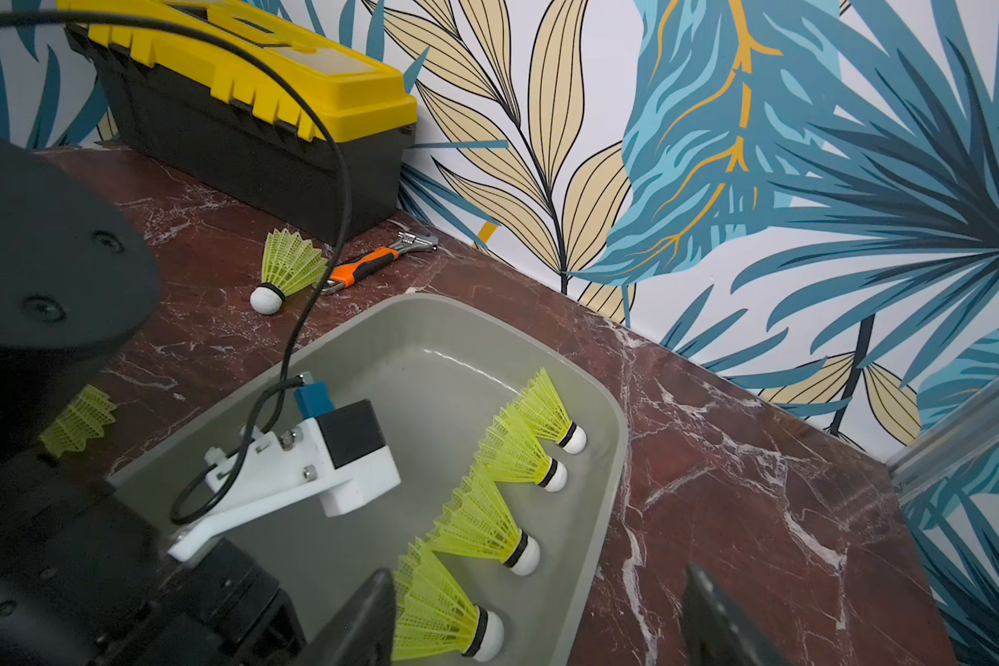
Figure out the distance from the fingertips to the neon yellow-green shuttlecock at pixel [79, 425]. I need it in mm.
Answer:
367 millimetres.
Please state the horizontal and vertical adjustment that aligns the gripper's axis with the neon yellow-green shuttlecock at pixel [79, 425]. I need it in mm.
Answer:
Left 319 millimetres, down 77 millimetres.
